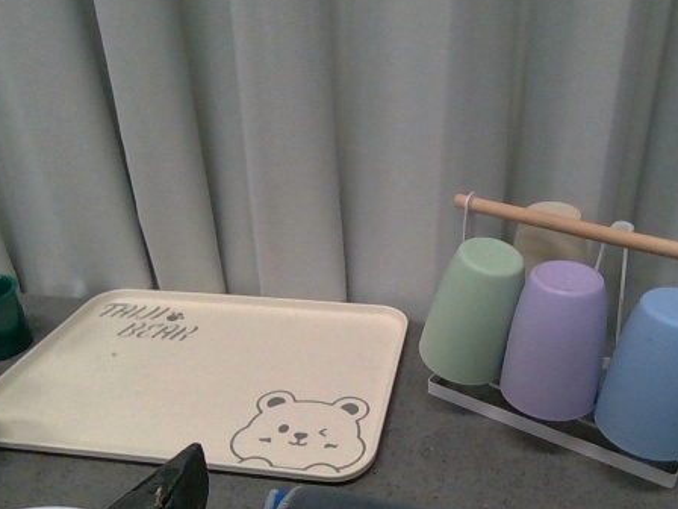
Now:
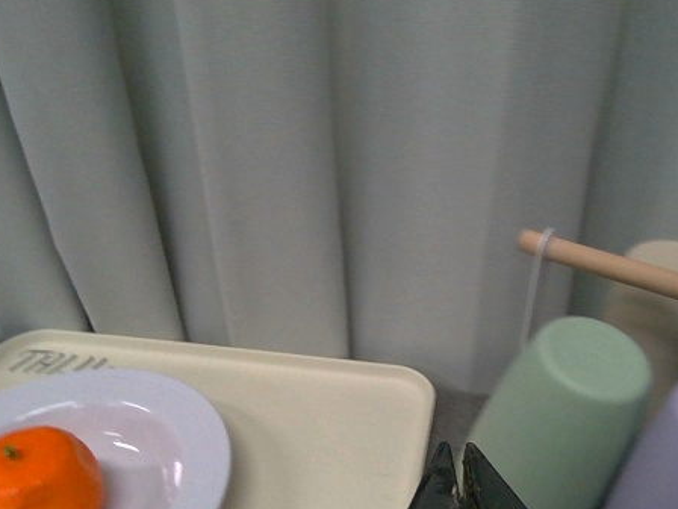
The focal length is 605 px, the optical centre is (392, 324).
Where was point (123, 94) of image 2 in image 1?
[193, 113]
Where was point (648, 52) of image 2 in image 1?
[539, 81]
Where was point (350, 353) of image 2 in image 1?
[348, 299]
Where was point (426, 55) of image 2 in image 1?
[395, 85]
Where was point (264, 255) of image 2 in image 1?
[288, 223]
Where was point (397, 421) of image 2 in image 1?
[382, 340]
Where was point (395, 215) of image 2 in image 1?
[378, 193]
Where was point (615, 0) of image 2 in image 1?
[514, 50]
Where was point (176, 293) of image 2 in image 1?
[221, 257]
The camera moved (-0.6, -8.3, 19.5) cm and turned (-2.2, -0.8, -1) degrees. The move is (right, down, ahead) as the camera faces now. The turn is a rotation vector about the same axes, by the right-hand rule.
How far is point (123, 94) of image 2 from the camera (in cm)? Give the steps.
Match in image 1: (193, 113)
Lens distortion: small
Without the rotation = (193, 113) rotated by (2.2, 0.8, 1) degrees = (203, 84)
Shift in x = 203 - 123 = 80 px
Pixels from centre = 203 - 392 = -189 px
Depth = (focal length * move right - pixels from centre * move ahead) / shift = (605 * (-0.6) - (-189) * 19.5) / 80 = (-363 - (-3685.5)) / 80 = 3322.5 / 80 = 41.5 cm
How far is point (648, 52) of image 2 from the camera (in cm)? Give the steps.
Match in image 1: (539, 81)
Lens distortion: small
Without the rotation = (539, 81) rotated by (2.2, 0.8, 1) degrees = (555, 55)
Shift in x = 555 - 648 = -93 px
Pixels from centre = 555 - 392 = 163 px
Depth = (focal length * move right - pixels from centre * move ahead) / shift = (605 * (-0.6) - 163 * 19.5) / (-93) = (-363 - 3178.5) / (-93) = -3541.5 / (-93) = 38.1 cm
